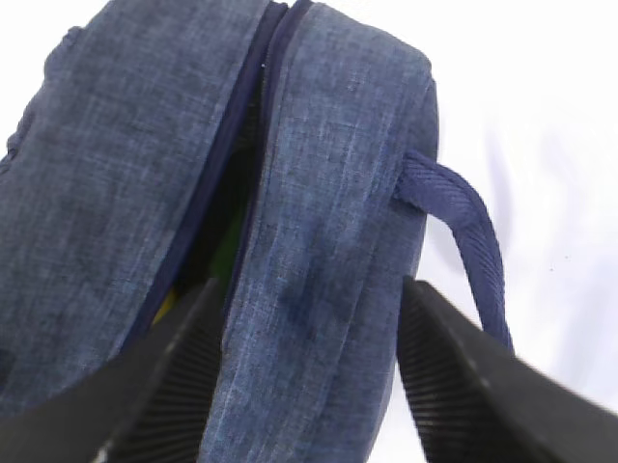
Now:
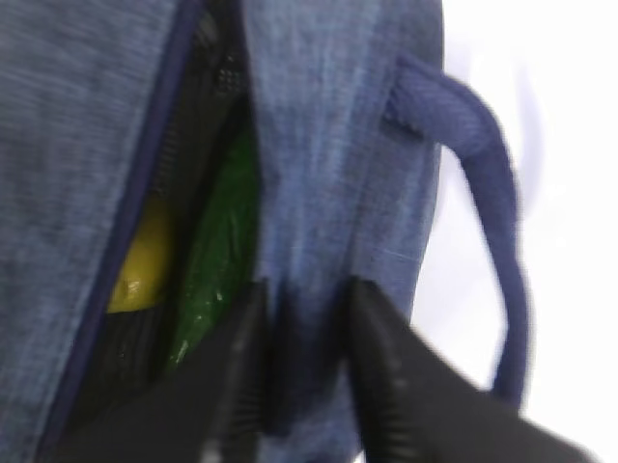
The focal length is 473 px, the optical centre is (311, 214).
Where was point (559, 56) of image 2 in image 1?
[519, 162]
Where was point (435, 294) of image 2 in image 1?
hidden
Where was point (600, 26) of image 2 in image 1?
[553, 141]
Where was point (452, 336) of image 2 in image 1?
hidden
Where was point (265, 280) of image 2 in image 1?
moved
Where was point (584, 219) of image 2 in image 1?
[535, 301]
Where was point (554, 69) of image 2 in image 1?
[515, 173]
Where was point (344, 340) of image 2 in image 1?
moved
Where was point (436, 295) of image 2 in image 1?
hidden
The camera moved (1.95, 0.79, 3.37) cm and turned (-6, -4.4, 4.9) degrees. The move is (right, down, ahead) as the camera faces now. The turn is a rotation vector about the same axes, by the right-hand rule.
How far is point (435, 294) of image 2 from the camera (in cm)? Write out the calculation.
Match in image 1: hidden, so can't triangulate
Estimated depth ≈ 27.2 cm
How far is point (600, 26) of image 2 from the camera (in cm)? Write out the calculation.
Match in image 1: (553, 141)
Lens distortion: small
Without the rotation = (553, 141) rotated by (6, 4.4, -4.9) degrees = (598, 61)
Shift in y = 61 − 26 = 35 px
Pixels from centre = 61 − 214 = -153 px
Depth = (focal length × move down − pixels from centre × move ahead) / shift = (473 × 0.79 − (-153) × 3.37) / 35 = (373.67 − (-515.61)) / 35 = 889.28 / 35 = 25.4 cm
